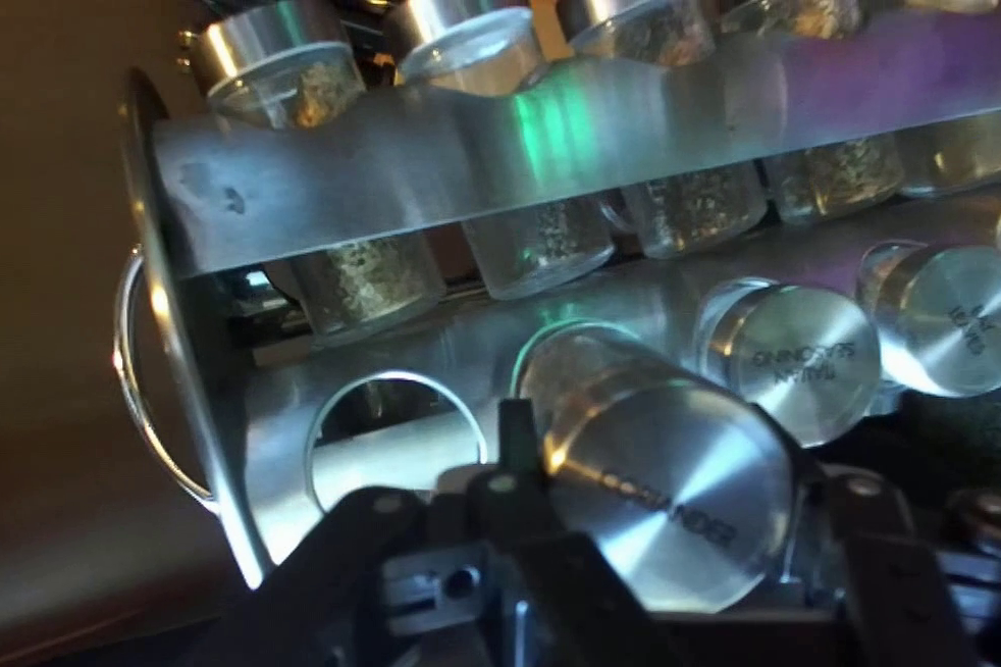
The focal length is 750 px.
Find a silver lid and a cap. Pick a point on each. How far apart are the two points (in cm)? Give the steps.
Silver lid: pixel (788, 340), depth ≈ 20.1 cm
Cap: pixel (947, 297), depth ≈ 21.4 cm
Offset across the image ≈ 5.2 cm
Depth offset = 21.4 - 20.1 = 1.3 cm
Total distance = √(offset across the image² + depth offset²) = √(5.2² + 1.3²) = 5.4 cm
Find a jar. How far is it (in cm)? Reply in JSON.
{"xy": [467, 49], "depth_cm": 21.1}
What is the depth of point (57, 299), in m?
0.534
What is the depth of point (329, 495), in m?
0.206
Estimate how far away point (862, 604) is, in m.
0.089
